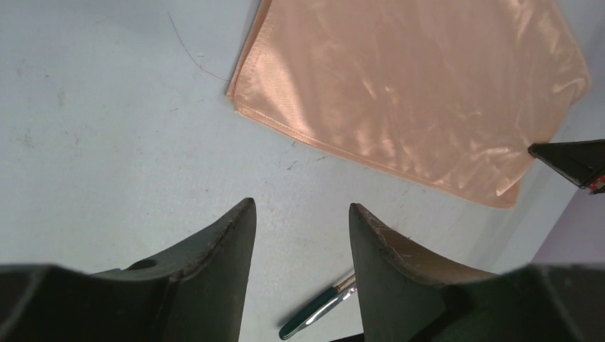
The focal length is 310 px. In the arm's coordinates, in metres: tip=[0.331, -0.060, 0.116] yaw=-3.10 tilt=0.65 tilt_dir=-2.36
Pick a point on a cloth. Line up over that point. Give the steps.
Cloth: pixel (421, 85)
Where the gripper would land: (232, 142)
Offset right in the image: about 0.195 m
Offset up in the image: about 0.024 m
Image right, in the arm's axes = (cos(yaw), sin(yaw)) = (cos(-3.10), sin(-3.10)) = (-0.999, -0.042)
Image up, in the arm's axes = (-sin(yaw), cos(yaw)) = (0.042, -0.999)
Move = offset right * image right + offset up * image up = 0.195 * (-0.999, -0.042) + 0.024 * (0.042, -0.999) = (-0.194, -0.032) m
Goal = tip + move = (0.331, -0.060) + (-0.194, -0.032) = (0.137, -0.092) m
Distance to move = sqrt((-0.194)^2 + (-0.032)^2) = 0.197 m
Lined up to begin with (within 0.02 m)? 0.197 >= 0.02, so no
